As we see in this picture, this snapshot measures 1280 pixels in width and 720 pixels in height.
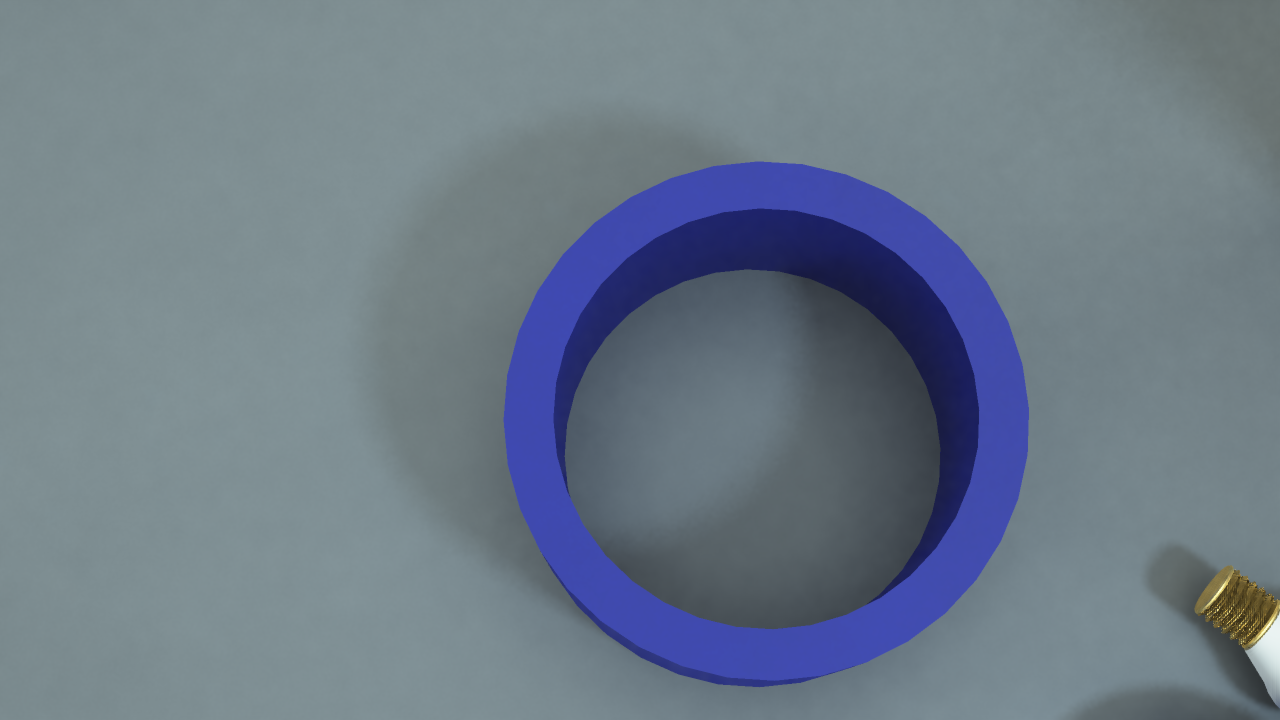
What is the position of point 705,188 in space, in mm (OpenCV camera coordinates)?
(12, -31, 360)

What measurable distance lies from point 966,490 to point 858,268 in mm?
54

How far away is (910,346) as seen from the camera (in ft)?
1.31

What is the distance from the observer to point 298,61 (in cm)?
41.6

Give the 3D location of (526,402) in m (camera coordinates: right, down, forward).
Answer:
(-0.020, 0.008, 0.353)

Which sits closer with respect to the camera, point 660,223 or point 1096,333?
point 660,223

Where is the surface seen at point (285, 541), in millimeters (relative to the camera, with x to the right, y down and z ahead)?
(-71, 36, 397)

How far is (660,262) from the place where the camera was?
37.9 cm

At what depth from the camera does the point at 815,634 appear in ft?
1.13

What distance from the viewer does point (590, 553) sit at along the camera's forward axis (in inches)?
13.70

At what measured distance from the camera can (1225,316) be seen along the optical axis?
15.92 inches

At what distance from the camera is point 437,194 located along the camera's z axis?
0.41 metres

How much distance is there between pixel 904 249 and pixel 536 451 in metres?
0.08

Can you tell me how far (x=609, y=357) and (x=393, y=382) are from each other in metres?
0.04

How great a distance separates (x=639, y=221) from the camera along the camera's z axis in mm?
359

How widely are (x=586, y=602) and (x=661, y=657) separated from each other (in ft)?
0.05

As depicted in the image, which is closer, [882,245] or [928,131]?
[882,245]

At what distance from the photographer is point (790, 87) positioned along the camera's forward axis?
1.358ft

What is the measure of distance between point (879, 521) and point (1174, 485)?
0.06 meters

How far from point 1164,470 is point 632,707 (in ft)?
0.38

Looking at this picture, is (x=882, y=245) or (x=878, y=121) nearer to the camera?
(x=882, y=245)
